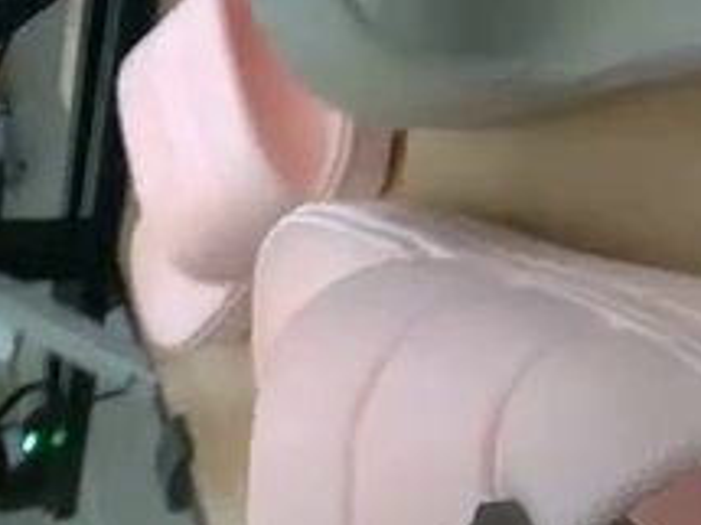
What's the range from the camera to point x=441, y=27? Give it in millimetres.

153 millimetres

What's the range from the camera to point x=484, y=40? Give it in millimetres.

154 millimetres

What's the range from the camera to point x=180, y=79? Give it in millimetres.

378 millimetres

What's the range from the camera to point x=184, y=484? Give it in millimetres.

591 millimetres

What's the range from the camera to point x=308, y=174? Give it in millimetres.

355 millimetres

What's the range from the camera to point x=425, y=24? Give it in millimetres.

153 millimetres

